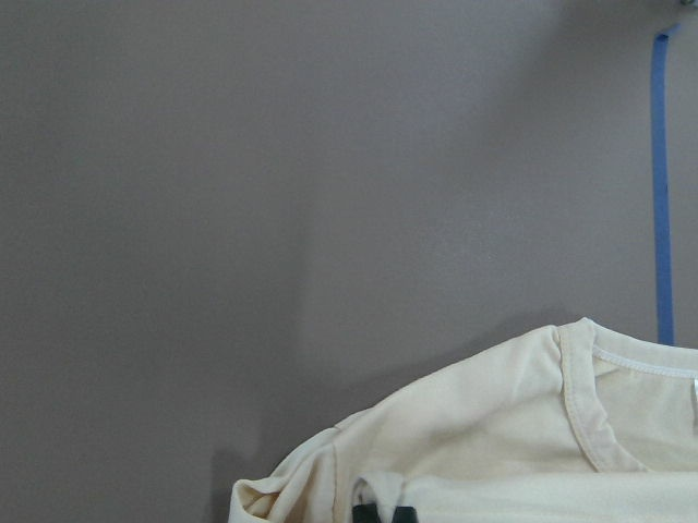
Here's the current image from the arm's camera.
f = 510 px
The camera's distance to the spot at pixel (570, 482) comes out to 21.5 cm.
Along the camera's viewing axis, the spot at pixel (453, 123) is 26.7 cm out.
From the camera's viewpoint, the farther of the spot at pixel (122, 123) and the spot at pixel (105, 477) is the spot at pixel (122, 123).
The spot at pixel (555, 487) is at a depth of 21.3 cm.
A straight line from the spot at pixel (570, 482) to the spot at pixel (555, 487) would be 0.8 cm long.
The camera's distance to the spot at pixel (14, 216) comes out to 20.9 cm.
The z-distance from the camera to the spot at pixel (450, 167) is 26.1 cm.
Taking depth into account, the spot at pixel (122, 123) and the spot at pixel (450, 167) are 15.8 cm apart.
